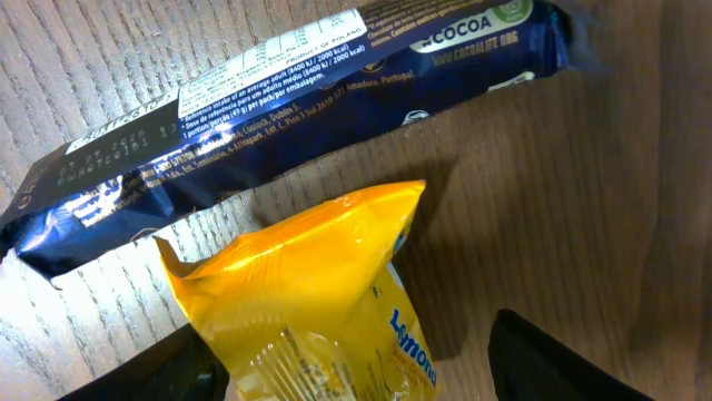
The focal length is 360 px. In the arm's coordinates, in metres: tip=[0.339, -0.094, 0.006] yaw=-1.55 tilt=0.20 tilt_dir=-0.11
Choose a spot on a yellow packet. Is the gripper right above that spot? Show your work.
Yellow packet: pixel (295, 302)
Going straight down, the gripper lands at: (354, 329)
Error right in the image ≈ -0.013 m
Error up in the image ≈ 0.018 m
Image right, in the arm's axes = (cos(yaw), sin(yaw)) = (cos(-1.55), sin(-1.55)) = (0.021, -1.000)
Image up, in the arm's axes = (-sin(yaw), cos(yaw)) = (1.000, 0.021)
Move = error right * image right + error up * image up = -0.013 * (0.021, -1.000) + 0.018 * (1.000, 0.021) = (0.018, 0.013) m
Goal = tip + move = (0.339, -0.094) + (0.018, 0.013) = (0.357, -0.081) m
Distance to move = sqrt(0.018^2 + 0.013^2) = 0.022 m
Lined up (within 0.02 m)? 0.022 >= 0.02, so no
